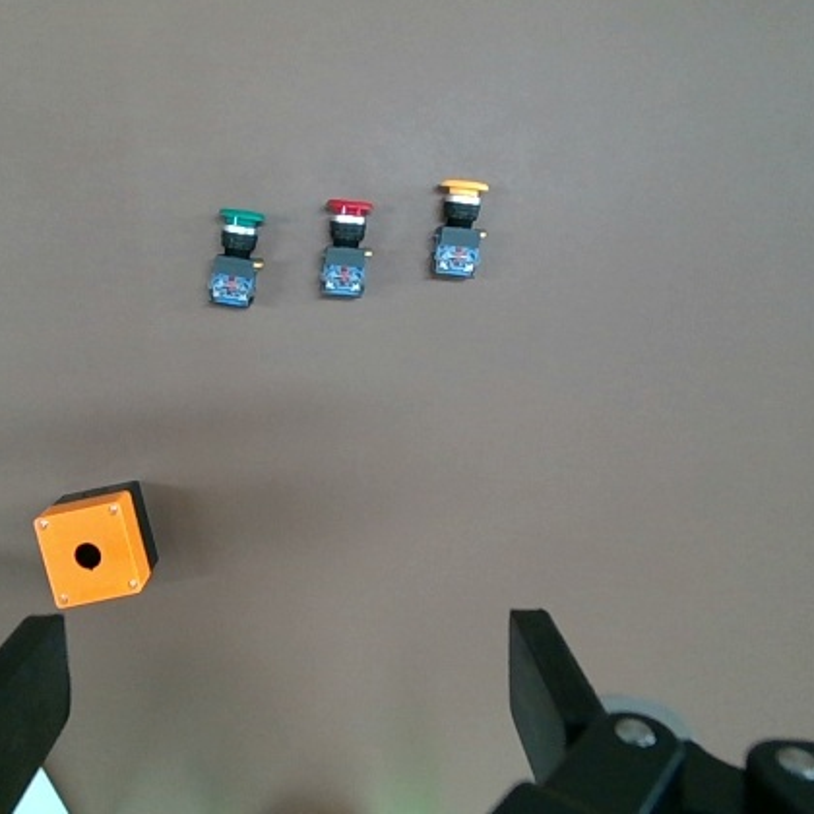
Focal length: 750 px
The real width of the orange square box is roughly 0.08m.
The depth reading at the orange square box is 0.60m.
